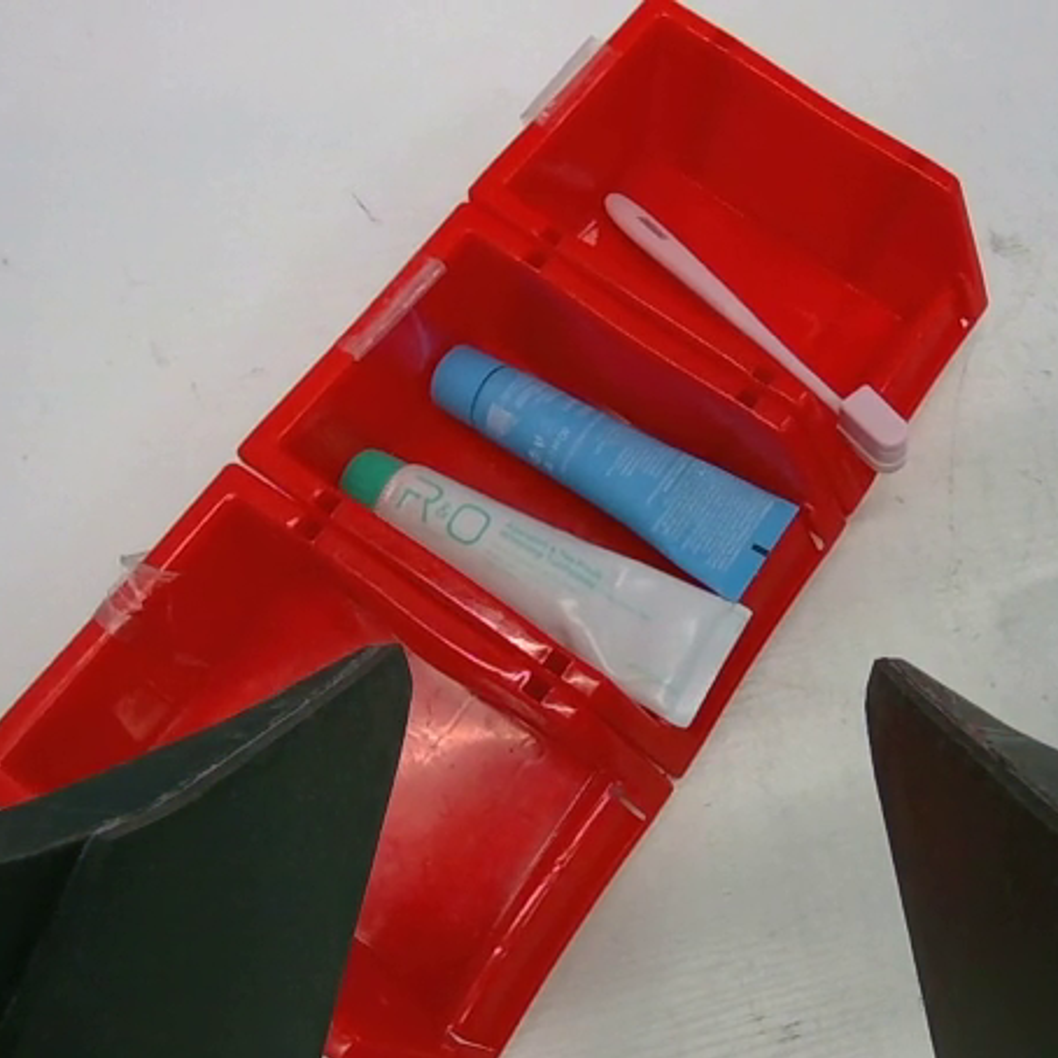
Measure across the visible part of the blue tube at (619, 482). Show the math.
Physical size ≈ 14.6 cm
Edge pixels: (432, 391), (767, 555)
Size in pixels = sqrt((767 - 432)^2 + (555 - 391)^2) = 373 px
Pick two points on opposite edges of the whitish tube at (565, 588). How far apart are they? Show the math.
Physical size ≈ 15.7 cm
Edge pixels: (345, 470), (719, 671)
Size in pixels = sqrt((719 - 345)^2 + (671 - 470)^2) = 425 px
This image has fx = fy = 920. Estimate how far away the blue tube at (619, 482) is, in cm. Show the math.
Depth = focal length * physical size / size in pixels = 920 * 14.6 / 373 = 36.0 cm
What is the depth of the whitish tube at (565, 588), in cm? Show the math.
Depth = focal length * physical size / size in pixels = 920 * 15.7 / 425 = 34.0 cm
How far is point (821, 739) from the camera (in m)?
0.36
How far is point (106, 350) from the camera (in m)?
0.37
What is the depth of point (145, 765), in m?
0.10
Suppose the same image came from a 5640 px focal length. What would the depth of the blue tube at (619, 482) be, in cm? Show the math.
Depth = focal length * physical size / size in pixels = 5640 * 14.6 / 373 = 220.8 cm
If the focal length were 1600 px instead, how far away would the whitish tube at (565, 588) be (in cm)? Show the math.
Depth = focal length * physical size / size in pixels = 1600 * 15.7 / 425 = 59.1 cm
